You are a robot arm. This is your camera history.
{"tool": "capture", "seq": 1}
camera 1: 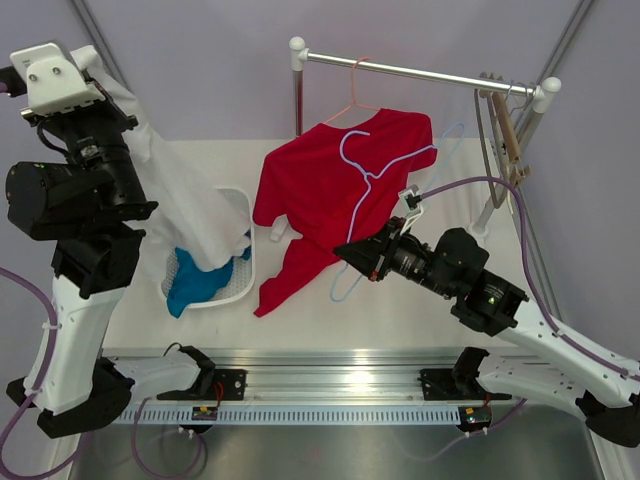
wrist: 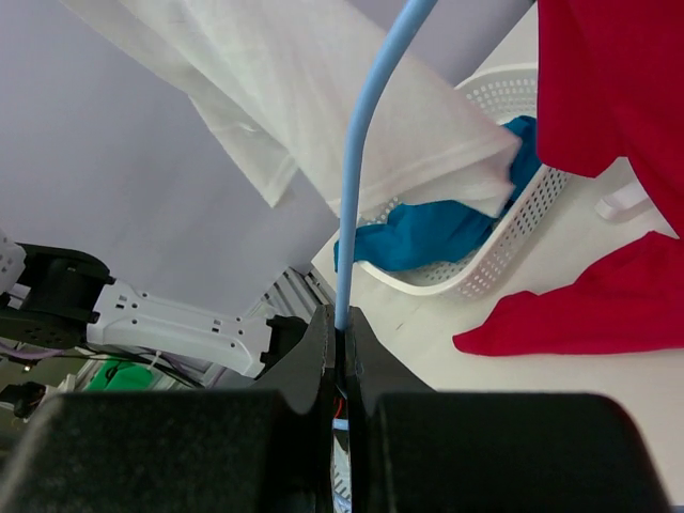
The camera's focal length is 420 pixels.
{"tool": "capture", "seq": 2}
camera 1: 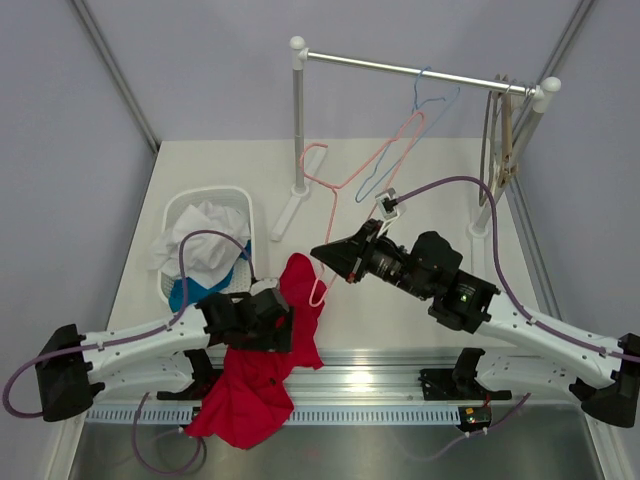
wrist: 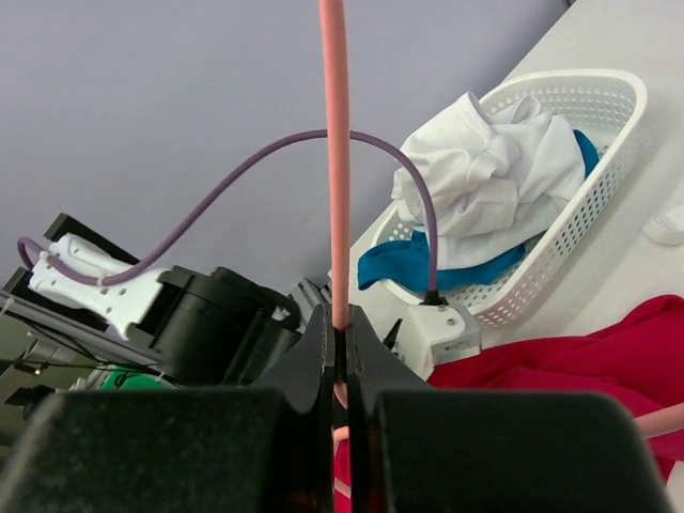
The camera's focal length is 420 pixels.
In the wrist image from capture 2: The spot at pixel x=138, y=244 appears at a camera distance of 67.6 centimetres.
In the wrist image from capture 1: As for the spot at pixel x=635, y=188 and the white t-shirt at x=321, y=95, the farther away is the spot at pixel x=635, y=188.
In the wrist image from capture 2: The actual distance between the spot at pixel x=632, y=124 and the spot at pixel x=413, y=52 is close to 40.1 centimetres.
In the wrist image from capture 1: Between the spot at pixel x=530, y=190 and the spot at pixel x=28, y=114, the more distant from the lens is the spot at pixel x=28, y=114.
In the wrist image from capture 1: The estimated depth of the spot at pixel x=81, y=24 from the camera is 55.1 centimetres.
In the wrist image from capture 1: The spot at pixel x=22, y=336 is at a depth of 40.8 centimetres.
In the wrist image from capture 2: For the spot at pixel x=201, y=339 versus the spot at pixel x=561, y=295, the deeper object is the spot at pixel x=561, y=295.
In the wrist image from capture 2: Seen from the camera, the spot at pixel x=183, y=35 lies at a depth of 57.2 centimetres.
